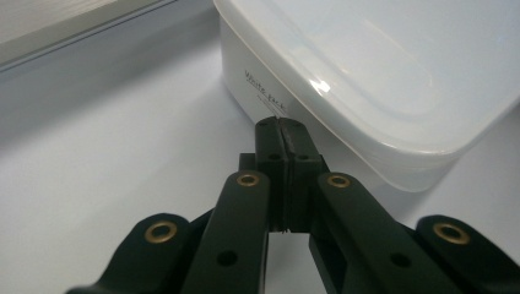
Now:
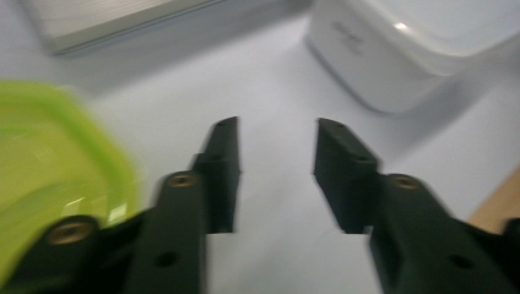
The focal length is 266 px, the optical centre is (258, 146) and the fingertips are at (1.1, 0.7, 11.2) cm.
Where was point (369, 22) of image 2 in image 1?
[287, 87]
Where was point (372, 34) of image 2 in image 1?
[292, 101]
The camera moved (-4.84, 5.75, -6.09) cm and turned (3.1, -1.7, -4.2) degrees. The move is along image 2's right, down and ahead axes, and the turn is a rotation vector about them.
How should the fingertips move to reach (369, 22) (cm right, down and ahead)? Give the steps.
Same point in image 1: (287, 87)
Lens distortion: small
Corrected for the turn = (287, 87) rotated by (-3.1, 1.7, 4.2) degrees = (298, 104)
Parallax in y = 104 - 22 = 82 px
Pixels from centre = 104 - 146 = -42 px
Depth = (focal length * move down - pixels from centre * move ahead) / parallax = (266 * 5.75 - (-42) * (-6.09)) / 82 = (1529.5 - 255.78) / 82 = 1273.72 / 82 = 15.5 cm
Right of the camera = (x - centre x) * depth / focal length = (369 - 258) * 15.5 / 266 = 6.5 cm
Down from the camera = (y - centre y) * depth / focal length = (22 - 146) * 15.5 / 266 = -7.2 cm
From the fingertips = (right, down, depth) - fingertips = (6.5, -7.2, 15.5) - (1.1, 0.7, 11.2) = (5.4, -7.9, 4.3) cm
Between the fingers? no
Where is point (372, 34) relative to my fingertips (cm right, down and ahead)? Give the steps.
Same point in image 1: (292, 101)
Lens distortion: small
Corrected for the turn = (292, 101) rotated by (-3.1, 1.7, 4.2) degrees = (302, 118)
Parallax in y = 118 - 34 = 84 px
Pixels from centre = 118 - 146 = -28 px
Depth = (focal length * move down - pixels from centre * move ahead) / parallax = (266 * 5.75 - (-28) * (-6.09)) / 84 = (1529.5 - 170.52) / 84 = 1358.98 / 84 = 16.2 cm
Right of the camera = (x - centre x) * depth / focal length = (372 - 258) * 16.2 / 266 = 6.9 cm
Down from the camera = (y - centre y) * depth / focal length = (34 - 146) * 16.2 / 266 = -6.8 cm
From the fingertips = (right, down, depth) - fingertips = (6.9, -6.8, 16.2) - (1.1, 0.7, 11.2) = (5.8, -7.5, 5.0) cm
Between the fingers? no
